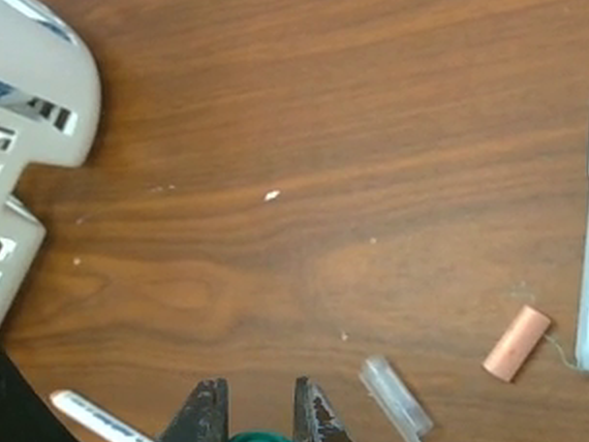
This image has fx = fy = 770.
How far from the camera would you say the point at x=134, y=119 is? Answer: Approximately 476 millimetres.
Would the point at x=527, y=136 be farther from the viewpoint than the point at x=285, y=63? Answer: no
How far apart, point to point, are the point at x=283, y=212 and the point at x=146, y=353? Answer: It's about 115 millimetres.
What's the range from the camera to the point at x=283, y=212? Answer: Somewhere near 393 millimetres.
